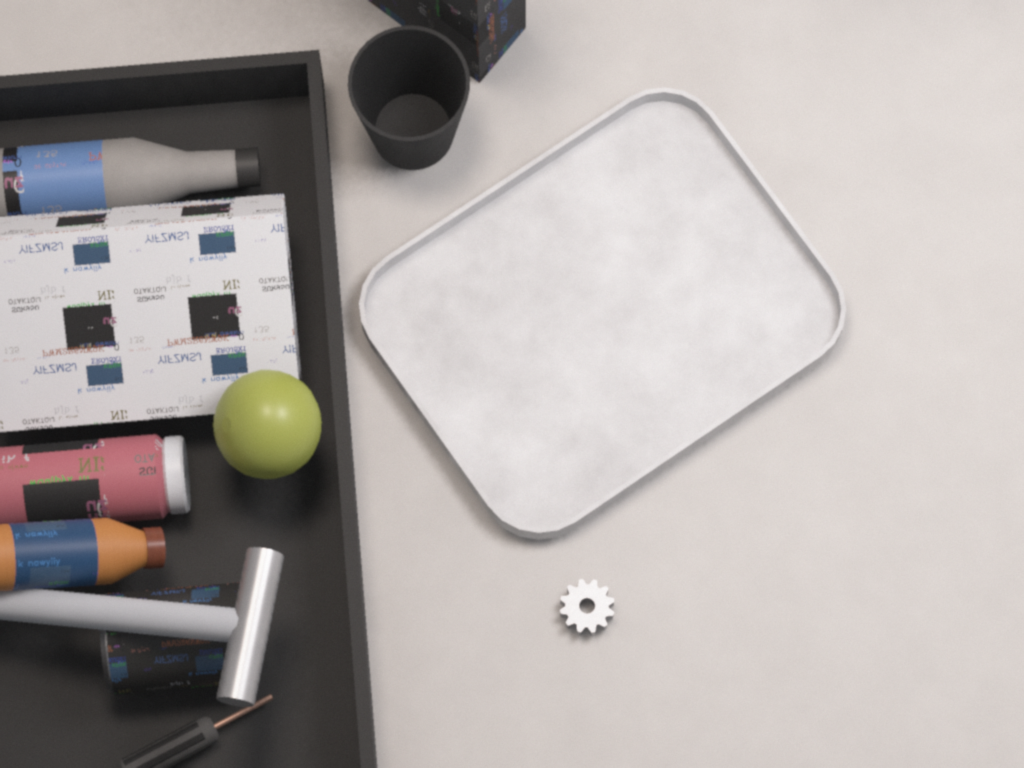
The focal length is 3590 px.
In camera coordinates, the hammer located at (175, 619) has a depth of 8 ft.
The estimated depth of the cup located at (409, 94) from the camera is 9 ft.
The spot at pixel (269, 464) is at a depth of 8 ft.
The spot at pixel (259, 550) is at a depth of 8 ft.
